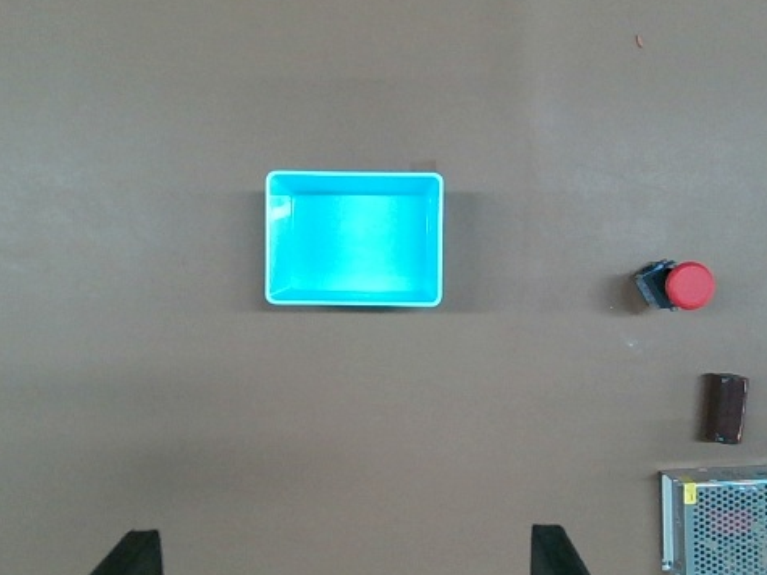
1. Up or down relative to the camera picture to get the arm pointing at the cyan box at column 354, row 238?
Up.
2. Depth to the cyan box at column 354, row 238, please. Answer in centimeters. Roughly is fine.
58 cm.
